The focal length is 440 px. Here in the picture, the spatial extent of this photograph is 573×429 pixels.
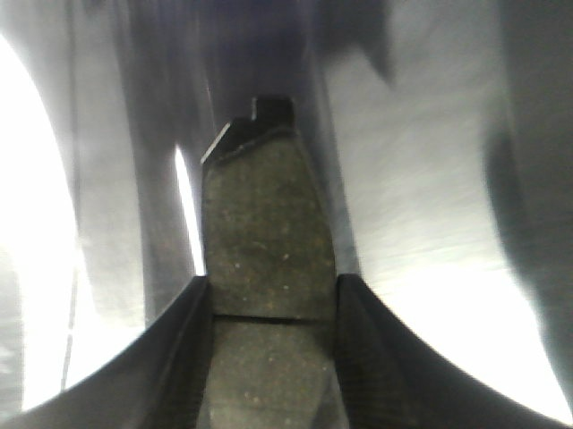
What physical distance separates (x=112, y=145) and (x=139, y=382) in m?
0.13

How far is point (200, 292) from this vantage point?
0.10 metres

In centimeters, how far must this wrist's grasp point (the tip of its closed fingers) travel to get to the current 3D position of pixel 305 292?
1.6

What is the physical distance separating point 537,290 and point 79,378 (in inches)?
7.74

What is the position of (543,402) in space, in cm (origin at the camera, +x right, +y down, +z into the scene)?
(10.2, 8.0, 17.0)

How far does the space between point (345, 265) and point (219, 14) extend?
11.4 centimetres

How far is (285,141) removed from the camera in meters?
0.10

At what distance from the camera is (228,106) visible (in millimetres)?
155

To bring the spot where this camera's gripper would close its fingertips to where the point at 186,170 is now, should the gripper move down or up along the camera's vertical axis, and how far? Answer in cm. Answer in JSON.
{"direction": "up", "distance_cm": 3.9}

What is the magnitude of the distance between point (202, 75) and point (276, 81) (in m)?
0.05

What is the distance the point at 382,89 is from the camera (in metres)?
0.19

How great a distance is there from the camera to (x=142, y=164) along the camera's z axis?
18.5cm

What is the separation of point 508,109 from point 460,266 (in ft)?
0.23

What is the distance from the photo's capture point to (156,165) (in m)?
0.19

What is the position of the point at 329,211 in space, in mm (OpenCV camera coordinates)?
(20, 6, 167)

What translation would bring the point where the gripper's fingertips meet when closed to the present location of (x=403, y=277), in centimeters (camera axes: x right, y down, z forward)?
(4.9, 0.2, 5.0)

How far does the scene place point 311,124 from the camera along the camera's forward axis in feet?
0.51

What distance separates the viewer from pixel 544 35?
176 millimetres

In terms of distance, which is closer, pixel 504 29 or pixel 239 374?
pixel 239 374

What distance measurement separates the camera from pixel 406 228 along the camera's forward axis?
19.0 centimetres

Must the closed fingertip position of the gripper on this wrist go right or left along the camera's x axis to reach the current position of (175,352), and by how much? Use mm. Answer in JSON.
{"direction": "left", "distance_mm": 19}

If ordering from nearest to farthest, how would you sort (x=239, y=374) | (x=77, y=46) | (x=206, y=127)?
(x=239, y=374)
(x=206, y=127)
(x=77, y=46)

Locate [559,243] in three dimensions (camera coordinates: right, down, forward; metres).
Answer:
(0.120, 0.021, 0.189)

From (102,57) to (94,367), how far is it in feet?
0.40

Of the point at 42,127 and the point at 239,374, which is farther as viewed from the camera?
the point at 42,127

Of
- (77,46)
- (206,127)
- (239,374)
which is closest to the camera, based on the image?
(239,374)
